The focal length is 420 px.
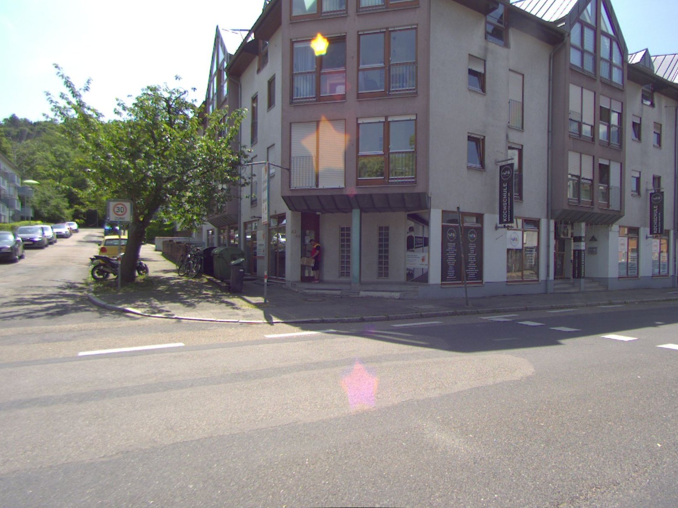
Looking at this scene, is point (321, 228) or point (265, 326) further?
point (321, 228)

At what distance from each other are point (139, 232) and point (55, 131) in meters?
4.33

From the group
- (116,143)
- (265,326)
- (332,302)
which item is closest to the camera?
(265,326)

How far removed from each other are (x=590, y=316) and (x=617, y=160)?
12.8m

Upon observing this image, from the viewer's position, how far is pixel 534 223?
17.5 meters

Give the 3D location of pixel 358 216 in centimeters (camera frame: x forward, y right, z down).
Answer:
(1580, 76, -136)

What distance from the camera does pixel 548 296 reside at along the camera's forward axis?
49.9 feet

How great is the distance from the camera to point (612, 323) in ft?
30.2

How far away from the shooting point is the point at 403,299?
12874 millimetres

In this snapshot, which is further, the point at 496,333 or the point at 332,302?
the point at 332,302

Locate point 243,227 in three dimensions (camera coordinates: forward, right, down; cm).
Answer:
(2106, -472, -128)

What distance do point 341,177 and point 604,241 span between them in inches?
573

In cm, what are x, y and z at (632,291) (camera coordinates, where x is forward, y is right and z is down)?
(1718, 1250, 155)

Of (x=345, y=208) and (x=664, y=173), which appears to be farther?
(x=664, y=173)

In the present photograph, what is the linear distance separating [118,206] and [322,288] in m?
6.79

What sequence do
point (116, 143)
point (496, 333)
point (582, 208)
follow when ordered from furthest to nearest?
point (582, 208), point (116, 143), point (496, 333)

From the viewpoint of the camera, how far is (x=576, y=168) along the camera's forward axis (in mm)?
17947

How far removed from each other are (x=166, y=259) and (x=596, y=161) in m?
22.3

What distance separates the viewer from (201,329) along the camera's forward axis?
858 centimetres

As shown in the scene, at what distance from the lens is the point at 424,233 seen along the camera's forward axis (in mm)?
14476

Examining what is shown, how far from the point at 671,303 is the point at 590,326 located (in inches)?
309

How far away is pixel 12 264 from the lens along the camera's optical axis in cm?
1865

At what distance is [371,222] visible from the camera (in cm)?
1584
